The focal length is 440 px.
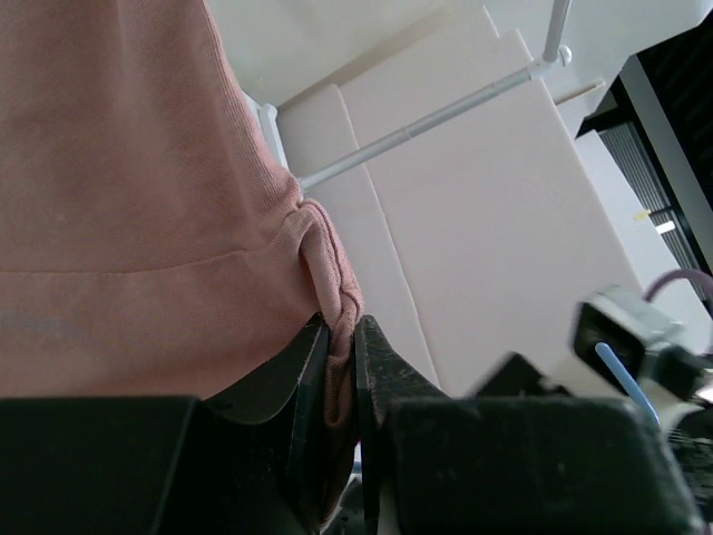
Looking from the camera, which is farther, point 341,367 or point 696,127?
point 696,127

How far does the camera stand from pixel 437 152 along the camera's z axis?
0.860 meters

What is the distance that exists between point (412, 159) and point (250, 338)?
776mm

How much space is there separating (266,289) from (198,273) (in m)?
0.028

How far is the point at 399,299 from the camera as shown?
86.6 centimetres

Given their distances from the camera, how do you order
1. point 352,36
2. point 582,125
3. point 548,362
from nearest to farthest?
1. point 548,362
2. point 352,36
3. point 582,125

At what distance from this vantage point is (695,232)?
3.155 metres

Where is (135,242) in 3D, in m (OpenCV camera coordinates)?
(-0.085, -0.012, 0.163)

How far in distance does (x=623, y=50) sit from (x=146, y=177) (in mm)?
1601

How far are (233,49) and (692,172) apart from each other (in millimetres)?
3647

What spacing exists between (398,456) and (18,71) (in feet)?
0.729

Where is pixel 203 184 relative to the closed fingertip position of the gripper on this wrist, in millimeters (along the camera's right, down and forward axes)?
(-50, -48, 5)

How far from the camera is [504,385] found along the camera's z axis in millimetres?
232

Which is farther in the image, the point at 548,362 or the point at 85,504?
the point at 548,362

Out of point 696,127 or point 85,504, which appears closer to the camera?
point 85,504

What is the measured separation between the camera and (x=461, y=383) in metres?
0.820

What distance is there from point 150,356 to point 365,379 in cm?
10.8

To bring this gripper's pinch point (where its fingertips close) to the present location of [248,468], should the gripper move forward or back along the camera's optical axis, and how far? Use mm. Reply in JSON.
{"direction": "back", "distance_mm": 99}

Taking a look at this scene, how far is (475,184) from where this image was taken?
0.833 m

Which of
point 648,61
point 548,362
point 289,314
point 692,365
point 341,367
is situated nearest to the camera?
point 341,367

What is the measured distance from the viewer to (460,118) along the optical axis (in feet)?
2.785

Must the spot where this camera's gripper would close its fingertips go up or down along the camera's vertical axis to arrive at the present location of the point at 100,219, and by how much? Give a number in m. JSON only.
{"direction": "up", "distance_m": 0.037}

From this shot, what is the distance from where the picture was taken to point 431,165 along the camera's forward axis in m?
0.862

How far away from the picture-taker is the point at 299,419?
0.068 m

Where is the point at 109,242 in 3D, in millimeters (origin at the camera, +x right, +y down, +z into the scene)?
(-96, -12, 165)

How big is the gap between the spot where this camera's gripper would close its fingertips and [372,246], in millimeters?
744

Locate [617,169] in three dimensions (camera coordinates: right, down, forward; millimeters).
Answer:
(1124, -452, 1881)
